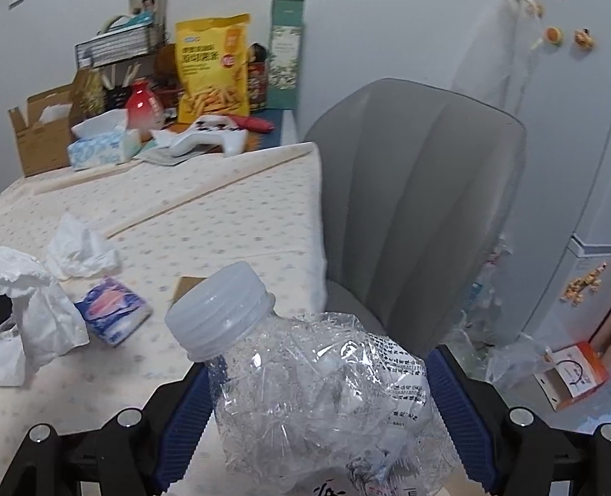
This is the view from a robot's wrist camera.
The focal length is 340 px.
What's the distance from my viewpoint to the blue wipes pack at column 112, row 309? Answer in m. 0.261 m
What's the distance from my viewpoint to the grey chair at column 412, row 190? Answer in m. 0.595 m
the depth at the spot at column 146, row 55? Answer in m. 0.792 m
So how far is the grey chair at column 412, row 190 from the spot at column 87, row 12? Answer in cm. 114.5 cm
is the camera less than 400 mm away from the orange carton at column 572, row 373 no
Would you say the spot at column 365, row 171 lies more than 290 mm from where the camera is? yes
